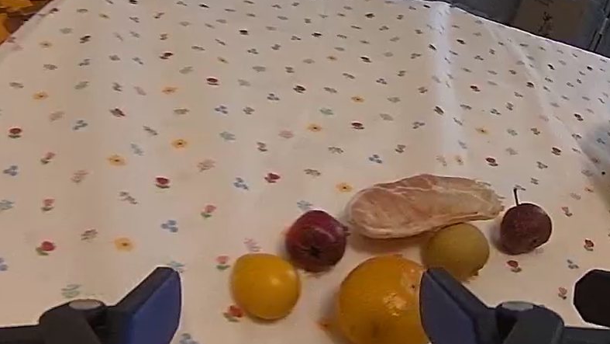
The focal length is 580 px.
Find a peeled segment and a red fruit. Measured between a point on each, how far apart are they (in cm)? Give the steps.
Peeled segment: pixel (423, 203), depth: about 25.1 cm
Red fruit: pixel (315, 241), depth: about 23.2 cm
Difference in the image plane: about 5.0 cm
Depth difference = 25.1 - 23.2 = 1.9 cm
Straight-line distance = sqrt(difference in the image plane^2 + depth difference^2) = sqrt(5.0^2 + 1.9^2) = 5.3 cm
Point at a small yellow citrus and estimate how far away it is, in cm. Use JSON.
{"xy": [380, 293], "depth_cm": 19.9}
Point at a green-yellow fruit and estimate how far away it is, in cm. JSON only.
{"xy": [457, 248], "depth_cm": 24.0}
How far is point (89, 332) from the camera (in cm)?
8.7
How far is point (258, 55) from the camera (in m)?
0.384
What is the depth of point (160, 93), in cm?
32.6
